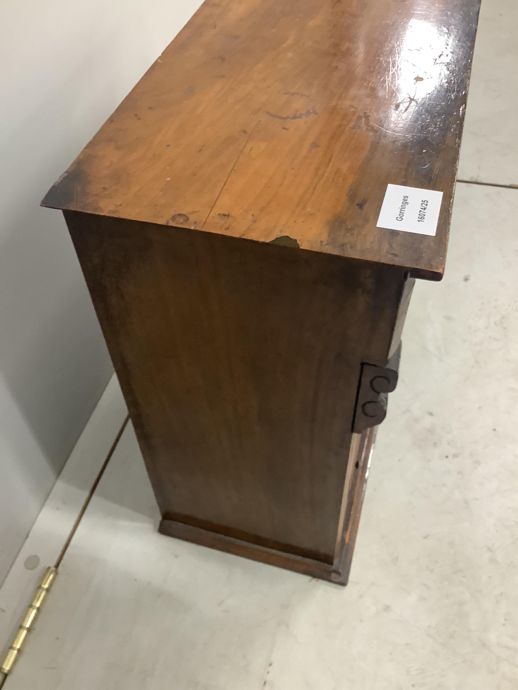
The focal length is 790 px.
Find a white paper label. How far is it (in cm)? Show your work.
Position in the image: (410, 210)
Endpoints: (381, 208), (439, 210)
Span in pixels = sqrt((439 - 381)^2 + (210 - 208)^2) = 58 px
Physical span ≈ 5.0 cm
Depth = focal length * physical span / span in pixels = 790 * 5.0 / 58 = 68.1 cm
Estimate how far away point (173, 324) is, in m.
0.789
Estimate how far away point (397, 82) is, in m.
0.810
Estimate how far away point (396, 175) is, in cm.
70.8
